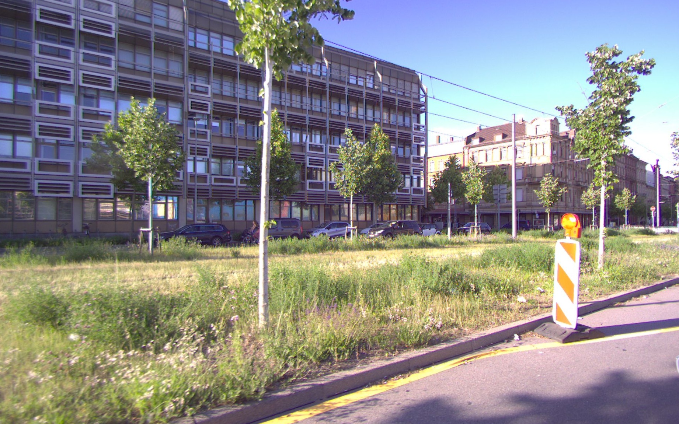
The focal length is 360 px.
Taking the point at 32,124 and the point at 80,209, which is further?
the point at 80,209

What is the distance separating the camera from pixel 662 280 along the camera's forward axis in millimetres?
8303

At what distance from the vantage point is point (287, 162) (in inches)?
1125

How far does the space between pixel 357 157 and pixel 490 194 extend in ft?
108

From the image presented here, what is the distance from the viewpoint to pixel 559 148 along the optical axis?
2650 inches

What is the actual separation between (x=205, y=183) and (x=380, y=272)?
30.6 m

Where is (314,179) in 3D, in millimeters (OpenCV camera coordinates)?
(-2799, -3537, 41707)

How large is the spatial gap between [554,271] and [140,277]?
24.6ft

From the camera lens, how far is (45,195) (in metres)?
27.4

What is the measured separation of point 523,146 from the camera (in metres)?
66.0

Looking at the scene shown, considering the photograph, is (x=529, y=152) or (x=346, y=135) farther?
(x=529, y=152)

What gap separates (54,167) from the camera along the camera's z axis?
27548 millimetres

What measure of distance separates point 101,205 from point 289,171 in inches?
596

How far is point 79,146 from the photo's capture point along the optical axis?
1135 inches

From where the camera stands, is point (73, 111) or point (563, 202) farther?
point (563, 202)

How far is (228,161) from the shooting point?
36781mm

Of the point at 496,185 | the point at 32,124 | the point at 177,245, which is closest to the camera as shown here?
the point at 177,245

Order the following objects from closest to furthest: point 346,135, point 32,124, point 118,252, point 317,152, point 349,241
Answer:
1. point 118,252
2. point 349,241
3. point 346,135
4. point 32,124
5. point 317,152

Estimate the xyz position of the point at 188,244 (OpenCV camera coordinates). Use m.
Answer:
(-5.93, 1.22, 14.30)

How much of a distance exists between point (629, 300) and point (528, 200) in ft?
216

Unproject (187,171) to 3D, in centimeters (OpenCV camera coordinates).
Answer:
(-1407, -361, 3363)

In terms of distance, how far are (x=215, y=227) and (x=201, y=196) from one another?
12636 mm

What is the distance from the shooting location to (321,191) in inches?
1613
